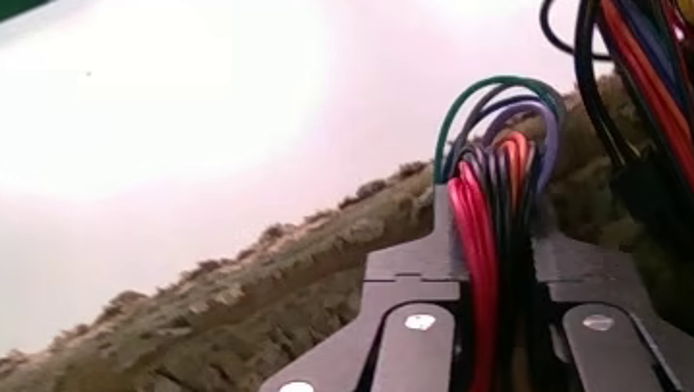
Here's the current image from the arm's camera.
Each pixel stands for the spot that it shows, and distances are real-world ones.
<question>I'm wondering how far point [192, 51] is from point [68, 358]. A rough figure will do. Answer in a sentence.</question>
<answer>Measured in 3D, the distance from point [68, 358] to point [192, 51] is 588 millimetres.</answer>
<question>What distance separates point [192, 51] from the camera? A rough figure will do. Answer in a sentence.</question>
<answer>Point [192, 51] has a depth from the camera of 738 millimetres.</answer>
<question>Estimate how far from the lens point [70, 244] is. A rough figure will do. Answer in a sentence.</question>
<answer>The depth of point [70, 244] is 626 millimetres.</answer>
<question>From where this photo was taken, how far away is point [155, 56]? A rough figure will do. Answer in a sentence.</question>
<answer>Point [155, 56] is at a depth of 747 millimetres.</answer>
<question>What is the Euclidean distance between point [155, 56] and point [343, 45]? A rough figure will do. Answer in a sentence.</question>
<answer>The direct distance between point [155, 56] and point [343, 45] works out to 173 millimetres.</answer>
